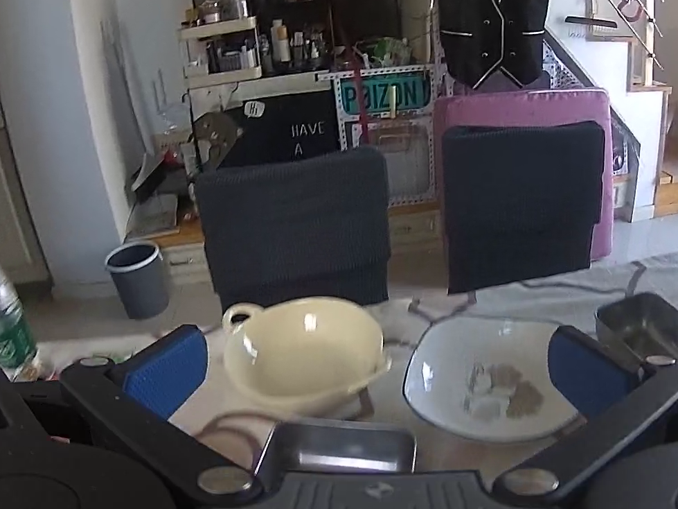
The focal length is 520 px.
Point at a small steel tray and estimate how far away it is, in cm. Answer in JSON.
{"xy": [642, 327], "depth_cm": 59.7}
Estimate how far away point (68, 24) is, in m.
1.722
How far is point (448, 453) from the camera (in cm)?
46.8
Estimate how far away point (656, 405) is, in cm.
7.5
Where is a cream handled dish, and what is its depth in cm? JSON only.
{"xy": [303, 356], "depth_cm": 60.5}
